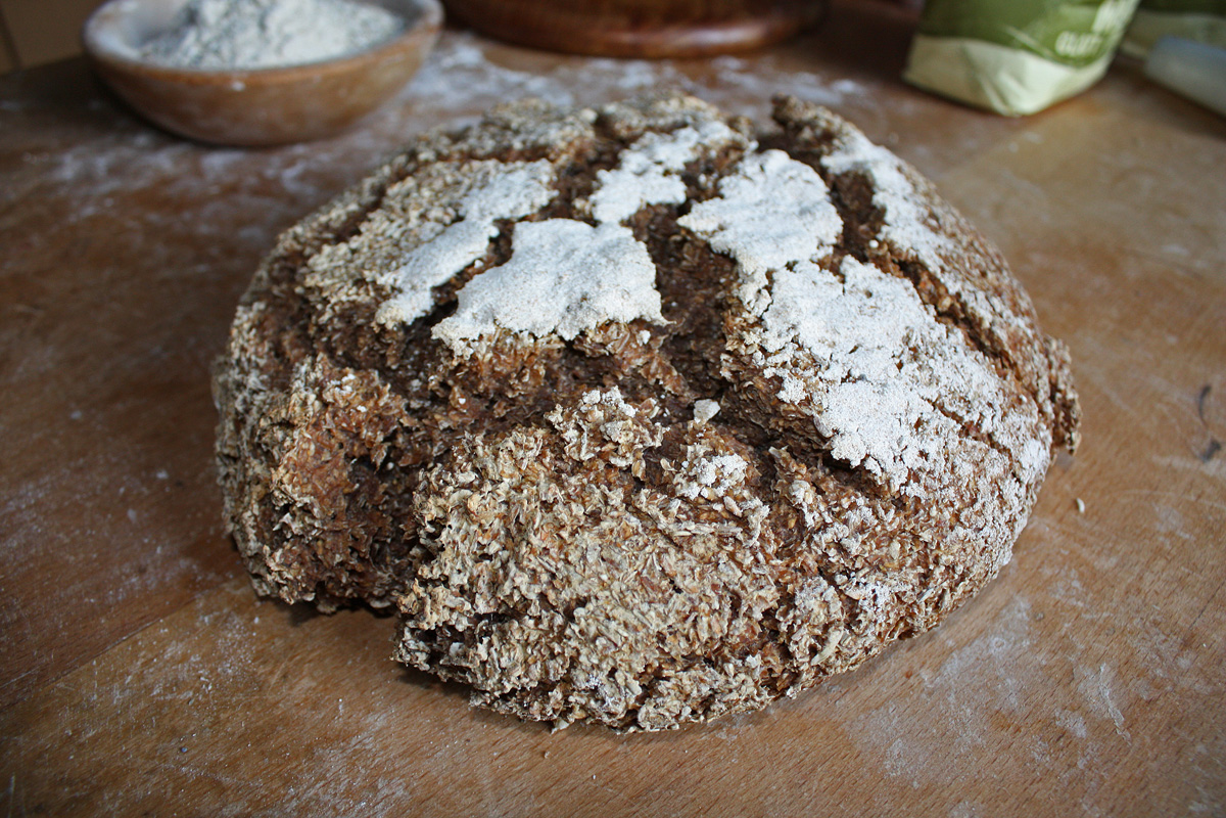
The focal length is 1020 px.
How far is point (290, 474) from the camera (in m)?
0.279
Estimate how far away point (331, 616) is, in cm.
30.8
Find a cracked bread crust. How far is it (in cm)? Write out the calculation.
Position in the image: (638, 407)
Opposite edges: (221, 413), (1073, 401)
Apparent size = √((1073 - 221)² + (413 - 401)²) = 852 px
Actual size ≈ 24.0 cm
Depth = focal length × actual size / apparent size = 1020 × 24.0 / 852 = 28.7 cm
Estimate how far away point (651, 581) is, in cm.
26.1
